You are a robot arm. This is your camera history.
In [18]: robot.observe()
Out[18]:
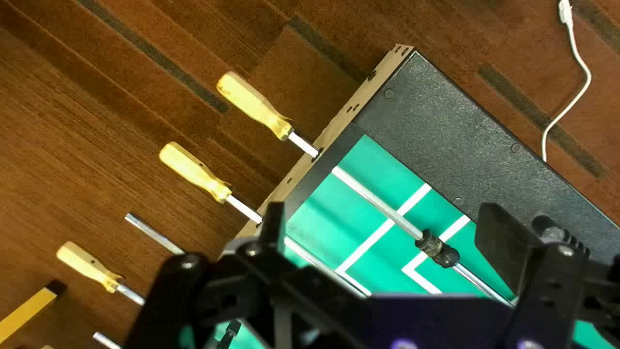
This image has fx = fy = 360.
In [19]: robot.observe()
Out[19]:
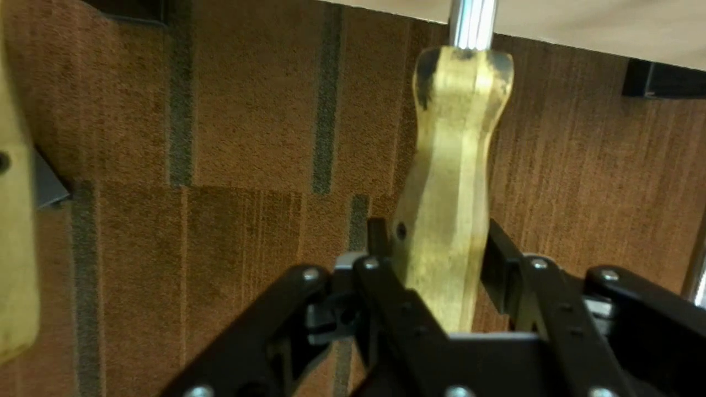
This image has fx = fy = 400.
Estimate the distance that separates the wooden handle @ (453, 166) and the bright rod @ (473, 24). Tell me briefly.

It's about 0.05 m.

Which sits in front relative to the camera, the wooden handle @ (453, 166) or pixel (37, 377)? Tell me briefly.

The wooden handle @ (453, 166) is closer to the camera.

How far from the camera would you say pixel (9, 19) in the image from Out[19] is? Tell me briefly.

Estimated at 0.78 m.

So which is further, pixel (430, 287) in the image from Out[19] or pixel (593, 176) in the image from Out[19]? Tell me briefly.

Pixel (593, 176) in the image from Out[19] is the more distant one.

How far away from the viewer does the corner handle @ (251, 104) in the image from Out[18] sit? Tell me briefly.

Close to 0.50 m.

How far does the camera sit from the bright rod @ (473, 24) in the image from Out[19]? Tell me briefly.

About 0.14 m from the camera.

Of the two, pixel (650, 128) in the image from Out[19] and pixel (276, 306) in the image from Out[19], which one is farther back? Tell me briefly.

Pixel (650, 128) in the image from Out[19] lies farther out.

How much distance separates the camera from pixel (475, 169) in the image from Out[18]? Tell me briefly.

The depth is 0.48 m.

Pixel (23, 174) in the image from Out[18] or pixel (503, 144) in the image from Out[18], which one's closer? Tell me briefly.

Pixel (503, 144) in the image from Out[18] is closest.

